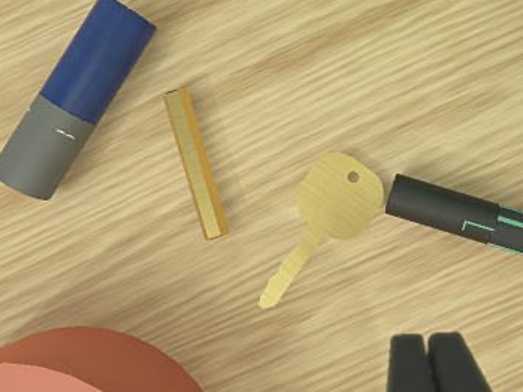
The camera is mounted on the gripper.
> What's the spacing between the jaw tips and the battery at 73,99?
around 6.3 in
> Must the end effector translate rightward to align with the battery at 462,214? True or false?
true
> Give the straight-line distance between the driver bit at 196,163 and the tool tip.
around 5.6 in
> How far ahead of your fingertips is the battery at 462,214, counting only the way the gripper faces?
around 4.2 in
